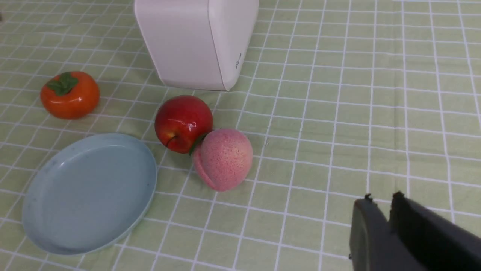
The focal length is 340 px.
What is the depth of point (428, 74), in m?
0.534
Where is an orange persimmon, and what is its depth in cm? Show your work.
Position in the image: (70, 91)
Edges: (46, 109), (95, 81)
Apparent size = √((95 − 46)² + (109 − 81)²) = 56 px
Actual size ≈ 8.7 cm
Distance from the camera = focal length × actual size ÷ apparent size = 340 × 8.7 ÷ 56 = 52.8 cm
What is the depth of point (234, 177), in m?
0.425
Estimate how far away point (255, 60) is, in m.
0.613
